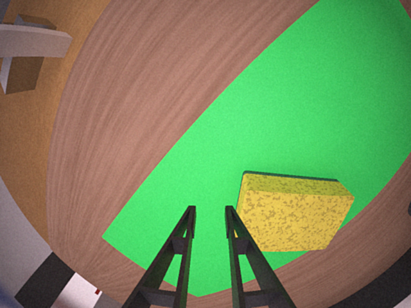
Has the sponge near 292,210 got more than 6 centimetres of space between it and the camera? yes
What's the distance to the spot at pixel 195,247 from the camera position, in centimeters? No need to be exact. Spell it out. twenty-one centimetres
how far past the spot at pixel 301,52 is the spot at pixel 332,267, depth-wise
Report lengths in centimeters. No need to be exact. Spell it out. nine centimetres
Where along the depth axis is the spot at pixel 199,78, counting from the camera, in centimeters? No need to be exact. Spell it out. fourteen centimetres
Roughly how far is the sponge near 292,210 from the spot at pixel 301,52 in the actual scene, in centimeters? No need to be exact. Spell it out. fourteen centimetres
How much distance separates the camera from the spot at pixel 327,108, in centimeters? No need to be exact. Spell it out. thirteen centimetres
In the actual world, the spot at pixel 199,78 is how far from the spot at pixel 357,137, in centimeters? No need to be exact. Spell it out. seventeen centimetres
